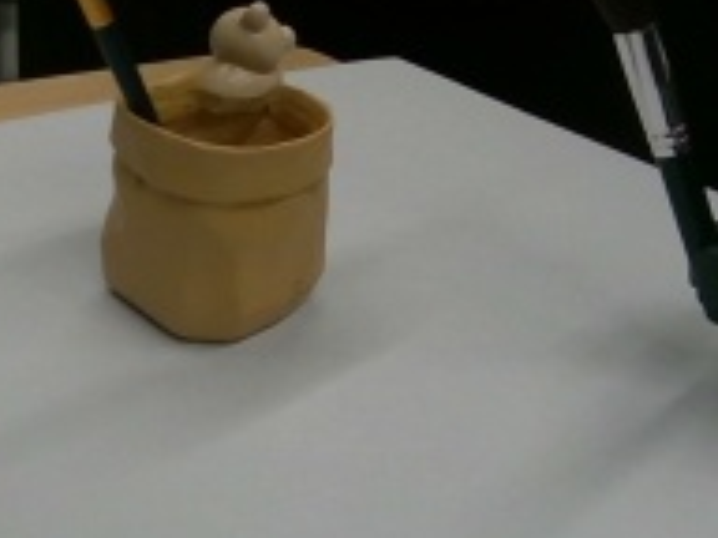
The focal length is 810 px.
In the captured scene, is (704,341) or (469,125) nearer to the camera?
(704,341)

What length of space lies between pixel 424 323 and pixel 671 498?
10.9 centimetres

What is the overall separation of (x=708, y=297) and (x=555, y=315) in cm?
6.8

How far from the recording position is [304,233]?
0.290m

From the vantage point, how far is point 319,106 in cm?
29.6

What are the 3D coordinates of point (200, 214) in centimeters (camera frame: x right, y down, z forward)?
(-5.1, -1.7, 25.8)

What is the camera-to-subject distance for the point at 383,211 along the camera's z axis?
413mm

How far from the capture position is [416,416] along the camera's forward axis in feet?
0.922

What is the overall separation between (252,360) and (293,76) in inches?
12.89

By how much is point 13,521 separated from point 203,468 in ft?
0.186

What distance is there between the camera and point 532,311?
35.9 cm

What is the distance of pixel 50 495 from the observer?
8.46 inches

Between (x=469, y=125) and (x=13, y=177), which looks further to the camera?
(x=469, y=125)

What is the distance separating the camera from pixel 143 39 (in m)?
2.322

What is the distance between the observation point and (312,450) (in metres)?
0.255

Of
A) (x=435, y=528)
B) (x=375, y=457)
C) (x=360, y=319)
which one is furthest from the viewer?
(x=360, y=319)

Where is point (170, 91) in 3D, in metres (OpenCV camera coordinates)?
(-0.069, -0.065, 0.292)

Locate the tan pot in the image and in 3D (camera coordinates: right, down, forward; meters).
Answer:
(218, 211), at (-0.045, -0.018, 0.258)
